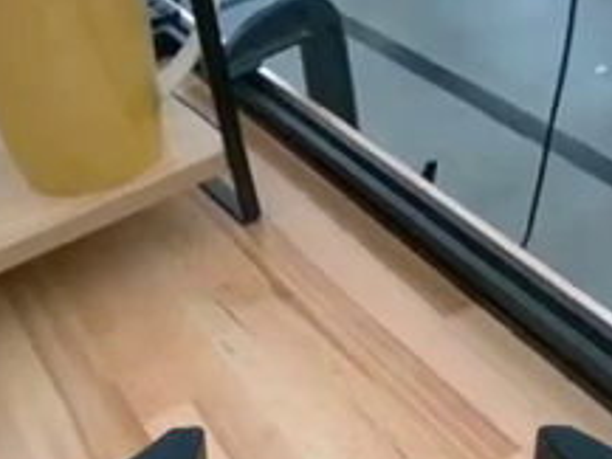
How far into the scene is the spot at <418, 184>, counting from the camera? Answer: 47.1 cm
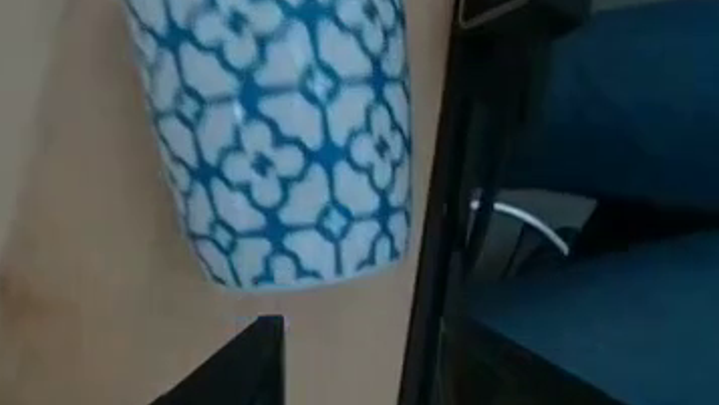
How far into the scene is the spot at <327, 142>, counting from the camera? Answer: 17.7 cm
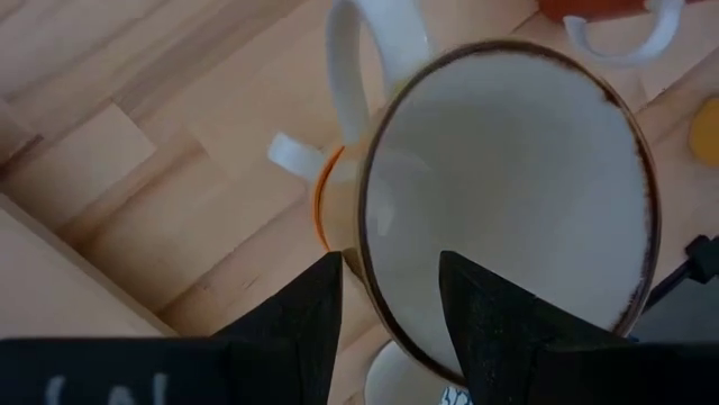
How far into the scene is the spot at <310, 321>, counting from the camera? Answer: 6.6 cm
